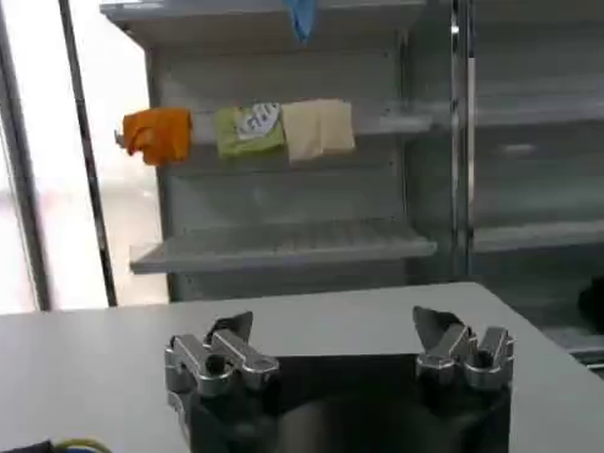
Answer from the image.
Operator: Compute the depth of the point at column 30, row 220 in camera coordinates. Roughly is fine.
Robot: 1.85 metres
Operator: Camera-to-point at column 484, row 158 range? Roughly is fine.
Robot: 1.48 metres
Operator: Depth estimate for the point at column 463, row 287, please. Roughly is fine.
Robot: 0.64 metres
Operator: Give the depth of the point at column 596, row 427 relative to the camera. Roughly is fine.
Robot: 0.31 metres
Operator: I want to know how far the point at column 309, row 348 is from the camera. Roughly is fine.
Robot: 0.48 metres
Operator: Does the point at column 581, row 419 sit beyond the 0.7 metres mark from the camera? Return a boolean.
Robot: False
